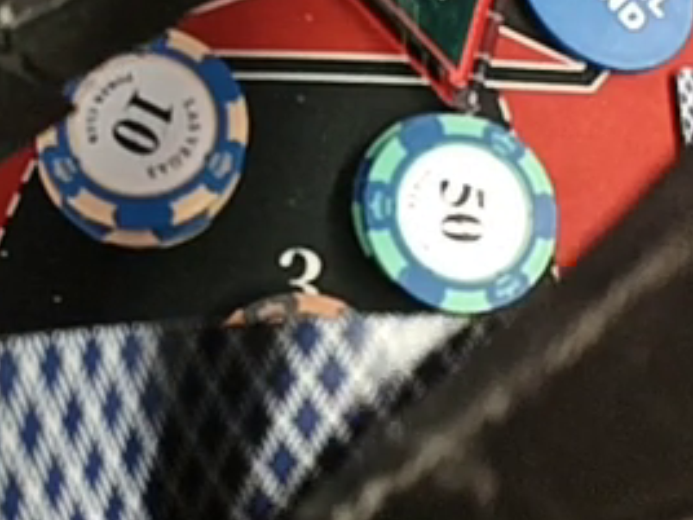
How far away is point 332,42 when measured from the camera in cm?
18.1

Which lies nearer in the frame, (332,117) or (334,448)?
(334,448)

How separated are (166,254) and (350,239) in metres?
0.037

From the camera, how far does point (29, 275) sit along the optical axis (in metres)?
0.161

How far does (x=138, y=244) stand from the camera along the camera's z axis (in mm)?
158

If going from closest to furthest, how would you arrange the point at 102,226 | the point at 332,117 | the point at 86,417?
1. the point at 86,417
2. the point at 102,226
3. the point at 332,117

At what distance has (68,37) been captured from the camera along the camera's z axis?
3.17 inches

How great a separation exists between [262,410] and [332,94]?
0.131 metres

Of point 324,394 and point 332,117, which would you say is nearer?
point 324,394

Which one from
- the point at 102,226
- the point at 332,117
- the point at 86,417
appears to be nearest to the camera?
the point at 86,417

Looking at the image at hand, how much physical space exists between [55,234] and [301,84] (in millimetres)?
59

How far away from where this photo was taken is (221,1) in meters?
0.179

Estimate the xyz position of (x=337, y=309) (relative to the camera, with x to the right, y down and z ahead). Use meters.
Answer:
(-0.002, 0.009, 0.166)

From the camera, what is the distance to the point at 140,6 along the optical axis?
8.4cm

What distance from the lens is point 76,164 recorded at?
153 mm

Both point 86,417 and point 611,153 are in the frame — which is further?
point 611,153

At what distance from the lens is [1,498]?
0.041 m

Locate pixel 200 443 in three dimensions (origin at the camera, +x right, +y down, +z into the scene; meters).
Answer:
(-0.009, 0.011, 0.052)

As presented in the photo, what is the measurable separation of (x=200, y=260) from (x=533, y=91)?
82mm

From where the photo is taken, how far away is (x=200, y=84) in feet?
0.526

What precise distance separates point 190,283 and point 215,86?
0.038 metres

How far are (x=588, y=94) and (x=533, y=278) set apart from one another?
0.162 feet

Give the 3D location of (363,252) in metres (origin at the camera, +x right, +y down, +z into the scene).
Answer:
(0.003, -0.002, 0.174)
